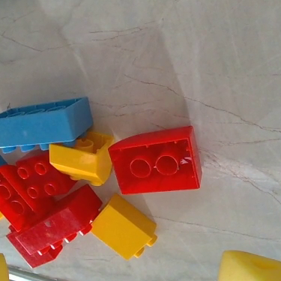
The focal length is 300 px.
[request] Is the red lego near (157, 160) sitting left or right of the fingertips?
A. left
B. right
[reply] B
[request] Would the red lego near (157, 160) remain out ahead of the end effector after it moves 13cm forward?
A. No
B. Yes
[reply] A
